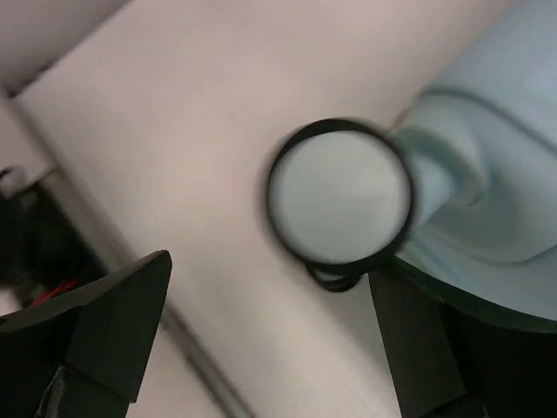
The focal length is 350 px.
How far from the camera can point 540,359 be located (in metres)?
0.049

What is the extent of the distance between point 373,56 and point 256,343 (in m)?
0.341

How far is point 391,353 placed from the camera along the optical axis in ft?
0.390

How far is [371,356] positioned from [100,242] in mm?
312

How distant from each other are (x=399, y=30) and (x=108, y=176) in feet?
1.267

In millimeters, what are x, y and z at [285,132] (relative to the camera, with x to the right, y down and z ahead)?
(11, -80, 389)

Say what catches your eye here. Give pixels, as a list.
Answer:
- round black-rimmed caster wheel (339, 192)

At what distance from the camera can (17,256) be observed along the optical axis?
0.896ft

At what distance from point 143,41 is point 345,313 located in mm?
426

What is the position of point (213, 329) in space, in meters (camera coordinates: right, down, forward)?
(-0.063, 0.126, 0.341)

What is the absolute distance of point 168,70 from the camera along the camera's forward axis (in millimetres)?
440

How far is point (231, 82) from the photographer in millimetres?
419

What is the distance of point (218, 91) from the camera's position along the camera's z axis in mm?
419

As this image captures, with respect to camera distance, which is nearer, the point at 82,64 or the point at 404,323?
the point at 404,323

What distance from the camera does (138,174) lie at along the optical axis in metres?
0.406

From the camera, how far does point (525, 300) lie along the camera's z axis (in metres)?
0.290

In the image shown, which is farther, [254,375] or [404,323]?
[254,375]

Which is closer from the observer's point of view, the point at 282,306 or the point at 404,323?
the point at 404,323
